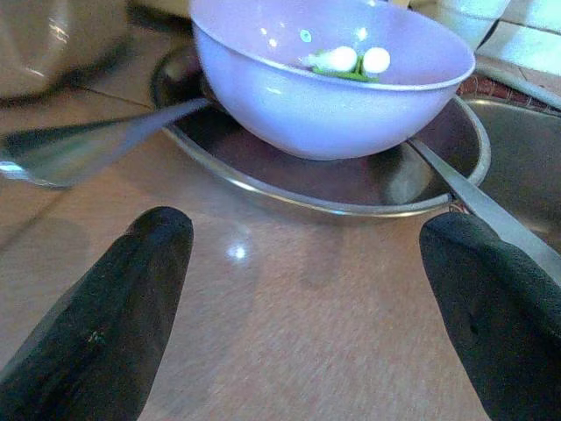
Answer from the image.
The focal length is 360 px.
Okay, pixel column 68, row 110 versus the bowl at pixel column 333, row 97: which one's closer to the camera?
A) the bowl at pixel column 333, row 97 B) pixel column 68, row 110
A) the bowl at pixel column 333, row 97
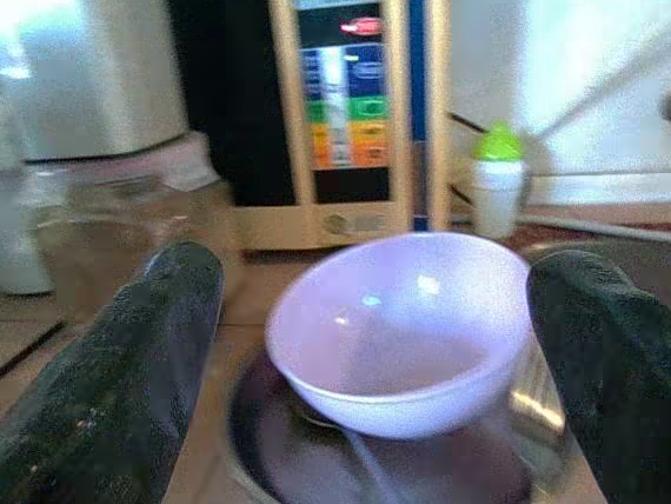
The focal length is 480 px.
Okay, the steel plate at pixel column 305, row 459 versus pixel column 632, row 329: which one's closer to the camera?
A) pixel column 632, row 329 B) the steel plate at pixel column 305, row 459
A) pixel column 632, row 329
